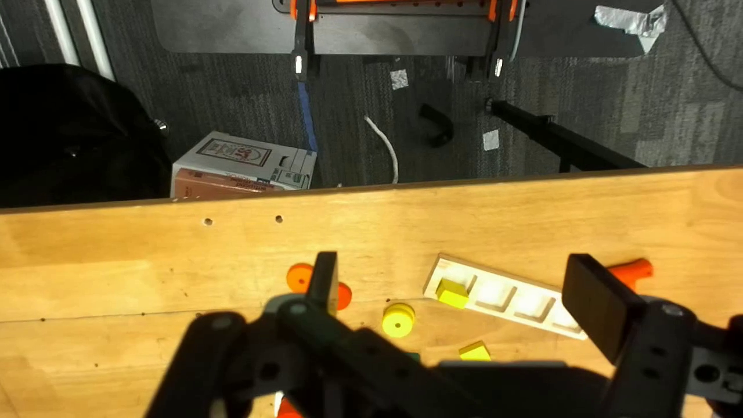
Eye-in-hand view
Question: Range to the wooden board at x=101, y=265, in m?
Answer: Approximately 0.504 m.

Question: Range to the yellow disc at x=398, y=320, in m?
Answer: Approximately 0.510 m.

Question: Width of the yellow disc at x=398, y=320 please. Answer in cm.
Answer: Approximately 3.8 cm.

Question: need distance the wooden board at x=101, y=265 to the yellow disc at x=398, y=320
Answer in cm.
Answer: Approximately 35.7 cm.

